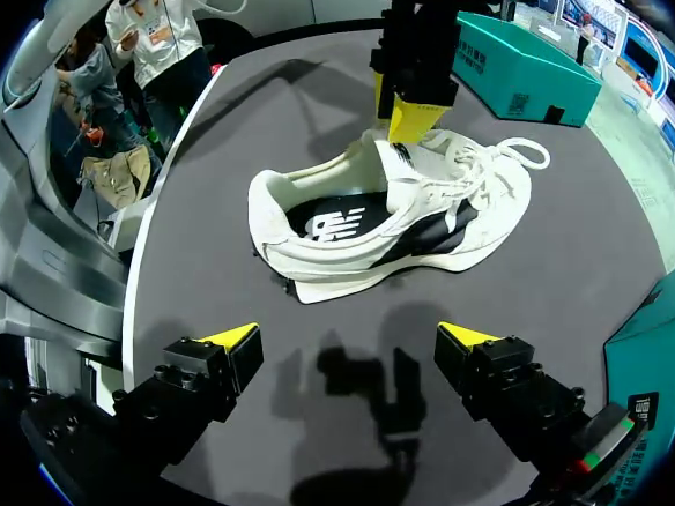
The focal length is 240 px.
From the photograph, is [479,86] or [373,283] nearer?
[373,283]

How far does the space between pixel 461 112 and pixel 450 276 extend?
299 millimetres

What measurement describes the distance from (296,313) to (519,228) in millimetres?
270

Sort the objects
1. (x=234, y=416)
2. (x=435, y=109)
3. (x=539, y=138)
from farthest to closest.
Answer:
1. (x=539, y=138)
2. (x=234, y=416)
3. (x=435, y=109)

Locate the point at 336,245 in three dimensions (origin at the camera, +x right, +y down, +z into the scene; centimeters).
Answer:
(0.0, -0.5, 16.5)

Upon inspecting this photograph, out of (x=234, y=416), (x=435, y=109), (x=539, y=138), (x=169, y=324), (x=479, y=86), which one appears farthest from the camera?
(x=479, y=86)

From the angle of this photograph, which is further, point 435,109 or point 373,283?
point 373,283

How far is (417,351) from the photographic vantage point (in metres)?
0.201

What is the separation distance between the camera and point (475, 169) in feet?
0.555

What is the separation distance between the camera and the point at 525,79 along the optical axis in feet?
0.751

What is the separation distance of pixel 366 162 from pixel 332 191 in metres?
0.044

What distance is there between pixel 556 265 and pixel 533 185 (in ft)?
0.398

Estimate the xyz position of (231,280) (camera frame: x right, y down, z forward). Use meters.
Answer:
(-0.119, 0.031, 0.257)

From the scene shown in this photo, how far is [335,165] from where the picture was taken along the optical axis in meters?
0.192

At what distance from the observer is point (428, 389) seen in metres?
0.184

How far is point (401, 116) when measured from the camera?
0.111 metres

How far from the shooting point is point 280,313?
234 mm

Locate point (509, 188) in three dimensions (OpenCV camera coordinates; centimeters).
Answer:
(16.4, -6.0, 18.8)

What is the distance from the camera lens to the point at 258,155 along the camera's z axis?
33.8 centimetres

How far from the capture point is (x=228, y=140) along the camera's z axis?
0.373 meters

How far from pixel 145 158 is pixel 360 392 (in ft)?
5.716

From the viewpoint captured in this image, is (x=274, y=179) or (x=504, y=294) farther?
(x=504, y=294)

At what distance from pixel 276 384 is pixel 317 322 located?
0.074 metres
